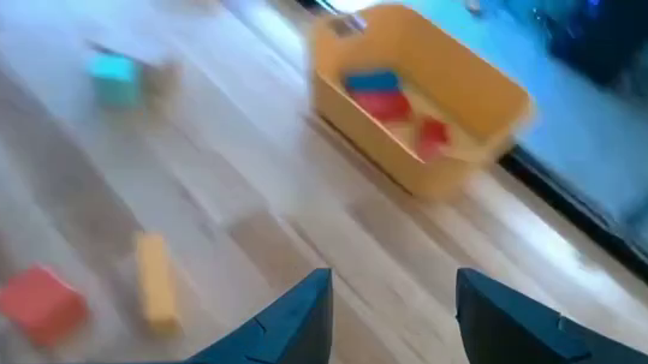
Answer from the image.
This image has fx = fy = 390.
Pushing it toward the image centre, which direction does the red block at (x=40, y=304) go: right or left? Right
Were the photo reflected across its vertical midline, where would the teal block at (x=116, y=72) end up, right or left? Right
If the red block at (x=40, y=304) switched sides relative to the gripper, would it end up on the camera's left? No
